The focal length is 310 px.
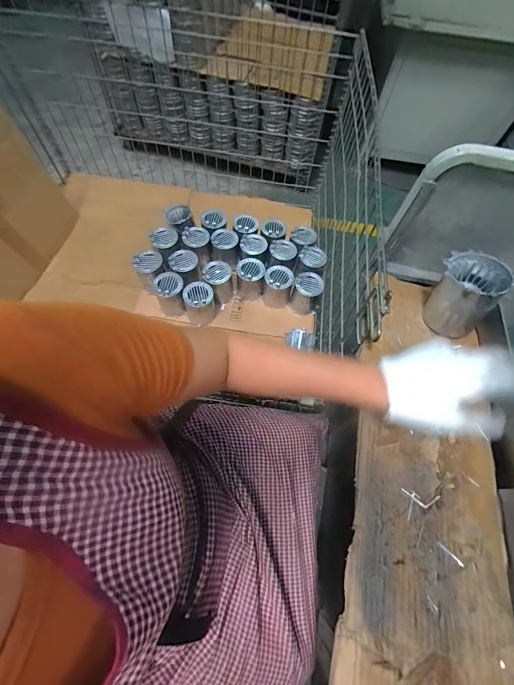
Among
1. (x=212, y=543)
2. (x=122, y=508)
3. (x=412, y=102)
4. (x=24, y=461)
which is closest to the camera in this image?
(x=24, y=461)

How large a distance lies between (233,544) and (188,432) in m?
0.193

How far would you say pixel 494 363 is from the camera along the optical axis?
1.108 ft

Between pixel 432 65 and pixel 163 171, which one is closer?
pixel 432 65

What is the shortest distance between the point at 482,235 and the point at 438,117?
1554 millimetres

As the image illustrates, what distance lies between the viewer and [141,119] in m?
1.613

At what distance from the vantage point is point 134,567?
9.21 inches

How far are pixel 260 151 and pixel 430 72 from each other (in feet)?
2.744

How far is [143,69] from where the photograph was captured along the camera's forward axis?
1.262 m

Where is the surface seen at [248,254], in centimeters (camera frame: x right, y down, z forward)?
(-2.7, -28.0, 97.1)

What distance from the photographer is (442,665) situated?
0.341 m

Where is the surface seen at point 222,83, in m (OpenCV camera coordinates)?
(-0.152, -1.155, 1.366)

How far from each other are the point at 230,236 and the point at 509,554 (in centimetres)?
94.3

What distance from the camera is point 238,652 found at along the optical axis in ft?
1.457

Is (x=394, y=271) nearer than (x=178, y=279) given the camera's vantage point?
Yes

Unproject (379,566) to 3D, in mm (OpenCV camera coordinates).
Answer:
(152, 278, 378)

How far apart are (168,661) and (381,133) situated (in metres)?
2.227

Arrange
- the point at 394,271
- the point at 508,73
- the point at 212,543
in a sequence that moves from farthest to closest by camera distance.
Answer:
the point at 508,73, the point at 394,271, the point at 212,543

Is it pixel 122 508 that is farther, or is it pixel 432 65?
pixel 432 65

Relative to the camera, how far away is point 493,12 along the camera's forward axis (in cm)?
117.5

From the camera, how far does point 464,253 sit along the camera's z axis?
1.606ft

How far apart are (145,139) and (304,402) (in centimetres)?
178.4

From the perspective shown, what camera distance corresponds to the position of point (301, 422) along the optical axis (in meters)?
0.665
